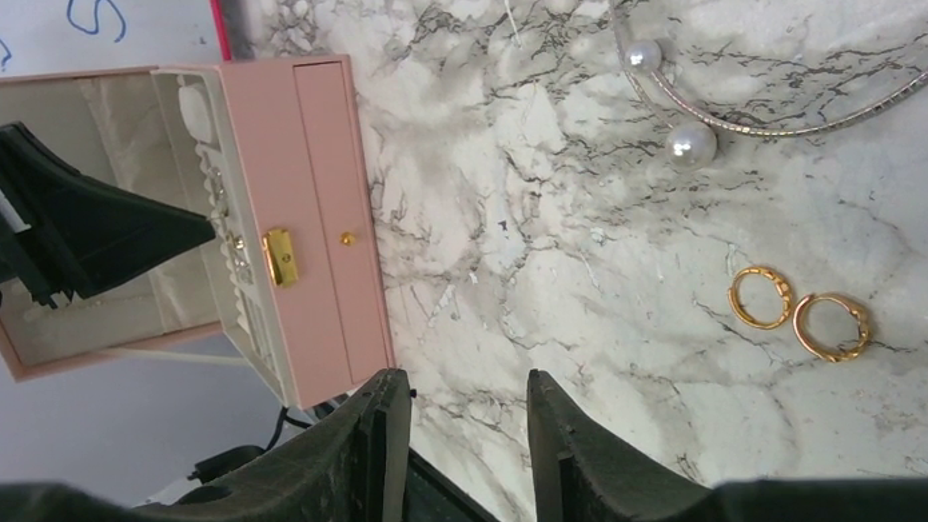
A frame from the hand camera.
- Before grasping the pearl at (693,144), does the gripper need to go left? (yes/no)
- No.
- Before grasping the pink jewelry box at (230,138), does the gripper need to go left? (yes/no)
- Yes.
- How far is the pearl at (693,144) from me, looking through this camera (cm)? Use a full sentence.
- From the lens, the pearl at (693,144) is about 17.7 cm away.
- Along the gripper's forward direction, how far do the fingertips have left to the pink jewelry box (cm)? Use a full sentence.
- Ignoring sideways offset, the pink jewelry box is ahead of the fingertips along the gripper's axis by 20.6 cm.
